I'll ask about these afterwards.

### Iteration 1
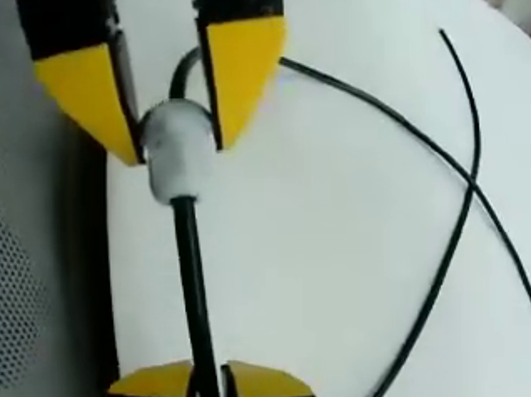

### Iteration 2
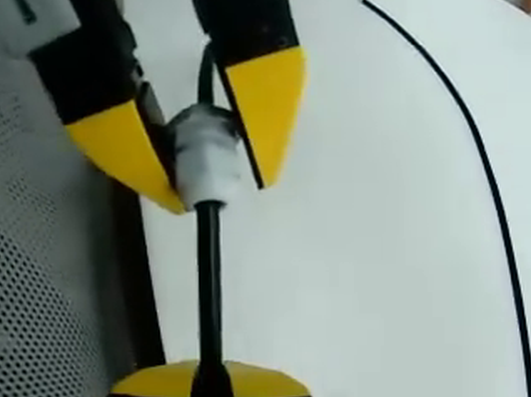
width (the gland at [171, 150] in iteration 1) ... 0.02m
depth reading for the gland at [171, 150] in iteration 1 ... 0.10m
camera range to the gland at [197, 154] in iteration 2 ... 0.10m
